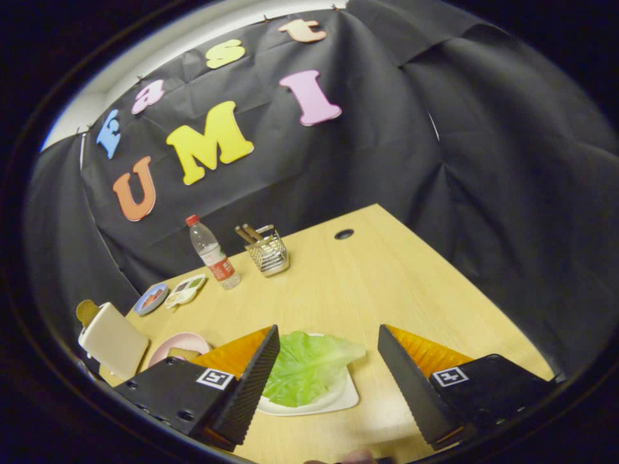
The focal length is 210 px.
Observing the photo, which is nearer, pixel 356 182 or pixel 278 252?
pixel 278 252

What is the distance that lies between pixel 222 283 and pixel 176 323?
194 mm

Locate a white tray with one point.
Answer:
[339, 401]

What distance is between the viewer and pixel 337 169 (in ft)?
2.60

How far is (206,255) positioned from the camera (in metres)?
0.48

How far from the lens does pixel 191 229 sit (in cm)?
46.5

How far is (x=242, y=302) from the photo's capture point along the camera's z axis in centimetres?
41.9

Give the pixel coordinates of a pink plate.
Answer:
(178, 341)

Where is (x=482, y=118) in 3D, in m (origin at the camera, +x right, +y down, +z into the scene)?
(0.505, -0.408, 0.358)

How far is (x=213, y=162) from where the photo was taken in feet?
2.50

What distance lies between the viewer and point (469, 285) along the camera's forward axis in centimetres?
21.5

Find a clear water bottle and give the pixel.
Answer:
(213, 254)

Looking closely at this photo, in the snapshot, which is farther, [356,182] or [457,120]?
[356,182]

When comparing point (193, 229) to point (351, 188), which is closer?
point (193, 229)

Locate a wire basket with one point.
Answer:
(268, 252)

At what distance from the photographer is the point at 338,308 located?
29.6 cm

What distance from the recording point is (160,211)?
2.644 ft

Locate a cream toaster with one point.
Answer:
(111, 339)

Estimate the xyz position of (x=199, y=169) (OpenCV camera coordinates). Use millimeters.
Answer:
(-484, -308, 768)

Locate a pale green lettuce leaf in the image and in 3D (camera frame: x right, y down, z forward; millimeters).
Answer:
[307, 364], at (-8, 165, 183)

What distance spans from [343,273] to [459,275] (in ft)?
0.70

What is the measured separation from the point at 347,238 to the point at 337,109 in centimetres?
60.1

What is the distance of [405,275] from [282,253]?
0.30 meters
